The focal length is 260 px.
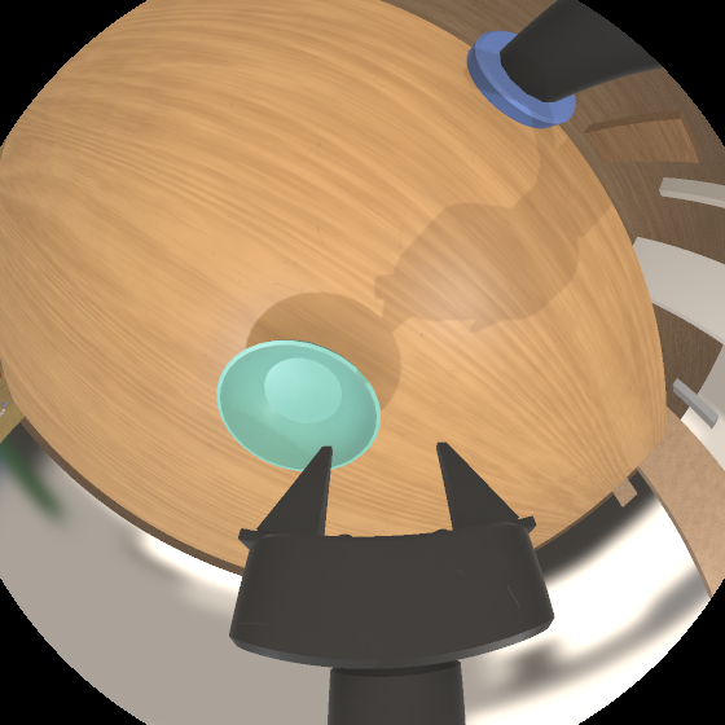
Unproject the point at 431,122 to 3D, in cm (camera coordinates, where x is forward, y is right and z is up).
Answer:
(11.7, 4.6, 15.8)

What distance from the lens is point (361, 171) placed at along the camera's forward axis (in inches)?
5.37

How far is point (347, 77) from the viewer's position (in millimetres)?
99

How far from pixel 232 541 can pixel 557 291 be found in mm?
630

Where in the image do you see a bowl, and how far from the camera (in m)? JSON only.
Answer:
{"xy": [298, 404], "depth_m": 0.216}

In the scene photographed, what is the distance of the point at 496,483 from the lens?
29.5 centimetres

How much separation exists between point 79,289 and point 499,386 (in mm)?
443

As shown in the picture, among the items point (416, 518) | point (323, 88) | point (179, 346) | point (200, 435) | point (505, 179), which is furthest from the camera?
point (416, 518)

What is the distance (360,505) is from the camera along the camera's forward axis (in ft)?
0.990

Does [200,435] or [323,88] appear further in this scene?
[200,435]

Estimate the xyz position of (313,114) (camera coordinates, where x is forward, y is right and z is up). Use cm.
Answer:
(11.4, -3.2, 16.1)

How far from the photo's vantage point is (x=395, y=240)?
0.159 m

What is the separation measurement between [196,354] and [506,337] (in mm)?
263

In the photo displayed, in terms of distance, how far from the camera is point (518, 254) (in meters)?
0.161

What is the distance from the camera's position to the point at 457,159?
0.428 feet

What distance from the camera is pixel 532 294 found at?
0.176m

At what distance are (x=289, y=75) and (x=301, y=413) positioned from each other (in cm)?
27.0

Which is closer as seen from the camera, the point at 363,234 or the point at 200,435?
the point at 363,234
